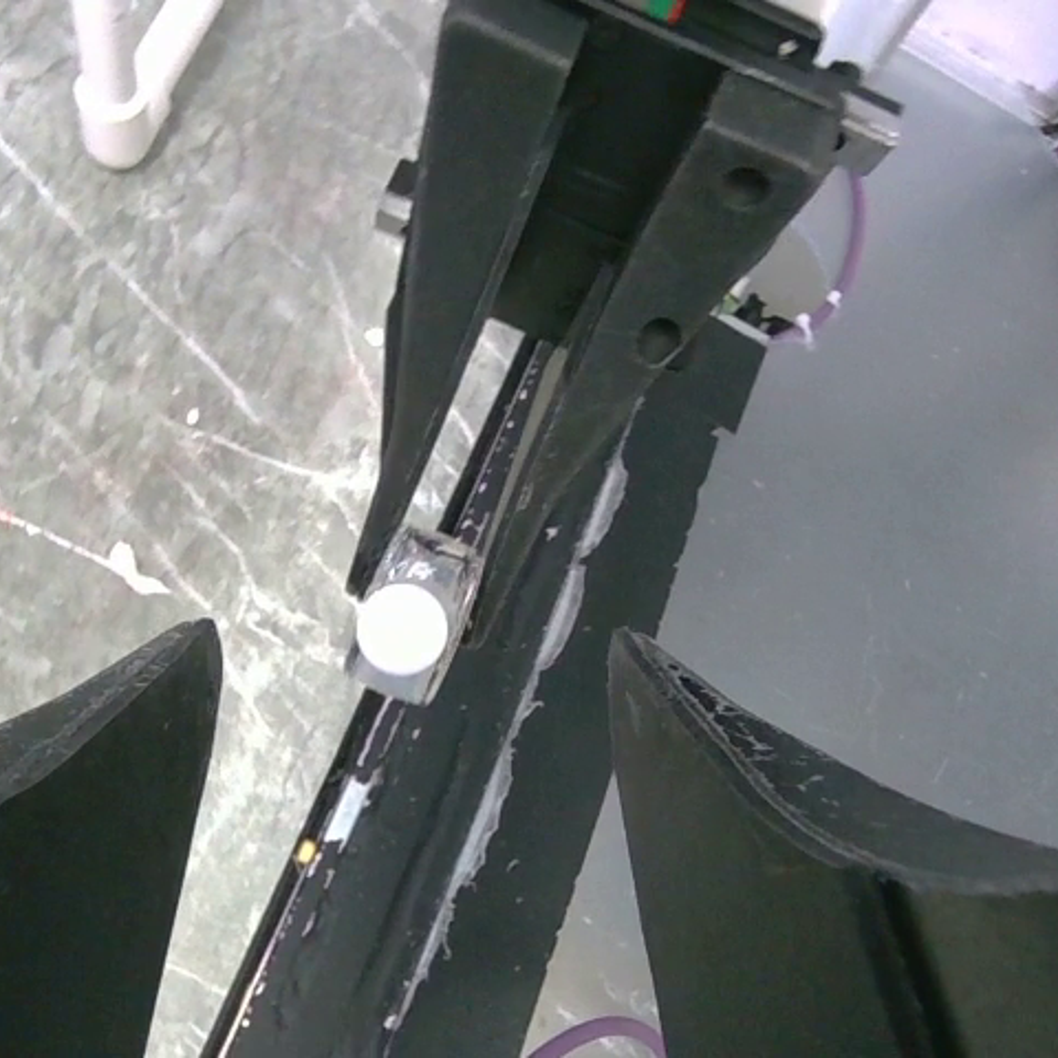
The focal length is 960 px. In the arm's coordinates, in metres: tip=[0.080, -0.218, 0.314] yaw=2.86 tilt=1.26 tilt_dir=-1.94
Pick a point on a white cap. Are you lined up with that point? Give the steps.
White cap: pixel (400, 633)
Going straight down, the gripper lands at: (264, 801)
Gap right in the image ≈ 0.000 m
Gap up in the image ≈ 0.005 m
Image right, in the arm's axes = (cos(yaw), sin(yaw)) = (cos(2.86), sin(2.86)) = (-0.961, 0.278)
Image up, in the arm's axes = (-sin(yaw), cos(yaw)) = (-0.278, -0.961)
Move = gap right × image right + gap up × image up = 0.000 × (-0.961, 0.278) + 0.005 × (-0.278, -0.961) = (-0.001, -0.005) m
Target = tip + move = (0.080, -0.218) + (-0.001, -0.005) = (0.079, -0.223) m
Distance to move = √((-0.001)² + (-0.005)²) = 0.005 m
Lined up (within 0.02 m)? 0.005 < 0.02, so yes
